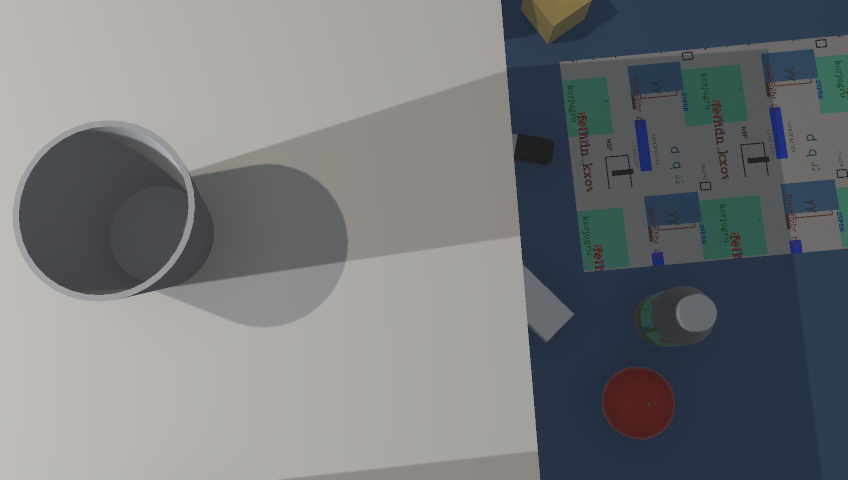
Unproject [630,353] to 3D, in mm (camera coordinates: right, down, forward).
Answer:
(194, 107, 797)

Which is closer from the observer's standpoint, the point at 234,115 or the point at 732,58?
the point at 234,115

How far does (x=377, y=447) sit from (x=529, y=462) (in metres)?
0.082

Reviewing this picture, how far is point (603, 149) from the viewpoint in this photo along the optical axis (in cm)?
82.5

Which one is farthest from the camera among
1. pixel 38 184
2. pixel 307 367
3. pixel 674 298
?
pixel 674 298

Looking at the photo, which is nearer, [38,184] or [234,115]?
[38,184]

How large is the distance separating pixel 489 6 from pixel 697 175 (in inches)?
15.85

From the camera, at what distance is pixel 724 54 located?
836 millimetres

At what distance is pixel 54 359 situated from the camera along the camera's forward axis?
0.472 metres

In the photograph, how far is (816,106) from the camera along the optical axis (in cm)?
82.5

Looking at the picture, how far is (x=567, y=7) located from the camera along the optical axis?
800 millimetres

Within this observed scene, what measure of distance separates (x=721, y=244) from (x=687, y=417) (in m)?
0.167

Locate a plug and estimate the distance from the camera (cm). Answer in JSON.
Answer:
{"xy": [532, 149], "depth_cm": 81.0}

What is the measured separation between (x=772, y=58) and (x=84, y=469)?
71.3 cm

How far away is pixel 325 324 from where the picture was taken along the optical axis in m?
0.470

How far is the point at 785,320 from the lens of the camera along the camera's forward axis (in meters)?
0.797

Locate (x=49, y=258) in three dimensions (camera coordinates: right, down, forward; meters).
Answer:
(-0.182, 0.009, 0.413)

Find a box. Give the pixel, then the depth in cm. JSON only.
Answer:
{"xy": [543, 307], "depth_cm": 78.2}

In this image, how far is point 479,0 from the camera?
0.495 m
